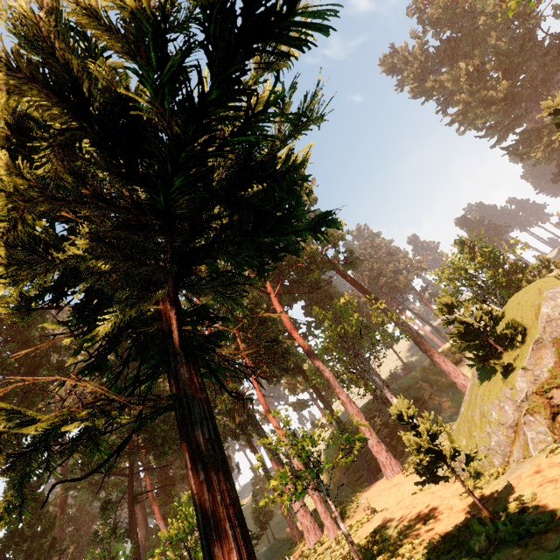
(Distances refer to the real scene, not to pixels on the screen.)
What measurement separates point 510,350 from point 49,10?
16.4 meters

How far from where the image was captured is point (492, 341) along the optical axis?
1305 centimetres

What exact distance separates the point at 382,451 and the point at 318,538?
24.0 feet

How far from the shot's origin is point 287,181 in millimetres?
2145

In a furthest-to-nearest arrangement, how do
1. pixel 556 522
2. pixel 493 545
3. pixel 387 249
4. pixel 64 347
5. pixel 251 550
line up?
pixel 387 249 → pixel 64 347 → pixel 493 545 → pixel 556 522 → pixel 251 550

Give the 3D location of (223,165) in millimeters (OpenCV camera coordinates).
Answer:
(-465, -941, 2309)

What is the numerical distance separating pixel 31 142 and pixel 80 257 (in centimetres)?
333

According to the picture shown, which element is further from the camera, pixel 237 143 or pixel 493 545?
pixel 493 545

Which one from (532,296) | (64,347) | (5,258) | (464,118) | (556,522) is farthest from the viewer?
(464,118)

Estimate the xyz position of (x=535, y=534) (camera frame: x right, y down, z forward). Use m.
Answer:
(5.03, 5.00, 5.51)

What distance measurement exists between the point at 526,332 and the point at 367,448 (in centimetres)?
3158

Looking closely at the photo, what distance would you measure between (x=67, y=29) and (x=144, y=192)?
1021 mm

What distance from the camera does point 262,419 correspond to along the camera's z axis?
53.8 meters

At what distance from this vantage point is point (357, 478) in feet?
117

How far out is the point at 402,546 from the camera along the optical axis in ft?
31.0

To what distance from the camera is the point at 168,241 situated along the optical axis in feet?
7.68

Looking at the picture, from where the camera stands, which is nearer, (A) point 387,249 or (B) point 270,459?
(B) point 270,459

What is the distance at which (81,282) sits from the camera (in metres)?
2.10

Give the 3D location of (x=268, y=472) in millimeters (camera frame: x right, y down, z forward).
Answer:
(-1092, 17749, 25875)

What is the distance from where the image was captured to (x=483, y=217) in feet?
244

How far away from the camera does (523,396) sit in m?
10.5

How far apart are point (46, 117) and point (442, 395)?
164 feet

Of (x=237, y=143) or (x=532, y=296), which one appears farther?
(x=532, y=296)
